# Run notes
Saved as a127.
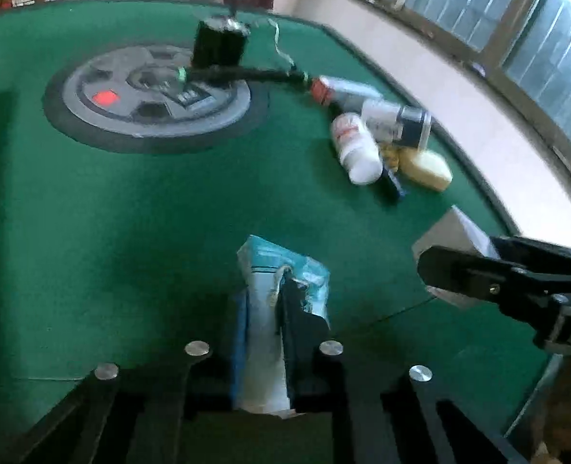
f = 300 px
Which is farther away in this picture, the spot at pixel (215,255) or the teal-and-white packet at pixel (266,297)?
The spot at pixel (215,255).
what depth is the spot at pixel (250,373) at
9.8 centimeters.
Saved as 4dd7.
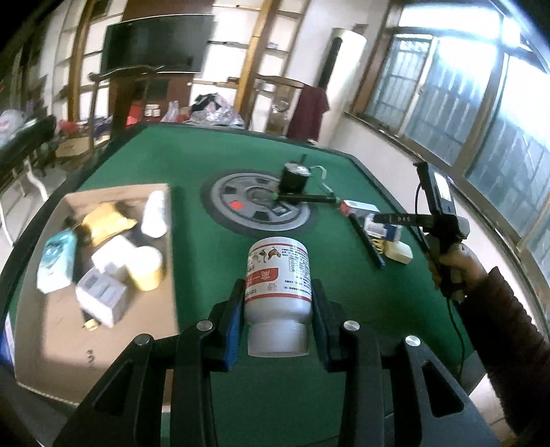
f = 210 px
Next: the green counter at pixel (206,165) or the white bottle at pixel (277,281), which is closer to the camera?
The white bottle.
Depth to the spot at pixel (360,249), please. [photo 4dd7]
35.8 centimeters.
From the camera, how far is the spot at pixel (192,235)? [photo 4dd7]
28.1 centimeters.
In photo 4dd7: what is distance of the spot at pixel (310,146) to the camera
73.4 centimeters.
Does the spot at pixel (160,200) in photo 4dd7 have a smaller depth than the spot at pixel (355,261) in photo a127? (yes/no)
No.
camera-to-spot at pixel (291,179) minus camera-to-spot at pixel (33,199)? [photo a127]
8.8 centimeters.
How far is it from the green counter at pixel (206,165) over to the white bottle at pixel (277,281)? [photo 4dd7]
41.5 centimeters.
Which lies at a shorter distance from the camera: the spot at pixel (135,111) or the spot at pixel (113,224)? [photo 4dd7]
The spot at pixel (113,224).
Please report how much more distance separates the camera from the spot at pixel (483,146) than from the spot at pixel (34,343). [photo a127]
79.8 centimeters.
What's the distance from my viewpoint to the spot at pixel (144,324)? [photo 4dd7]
17.0 centimeters.
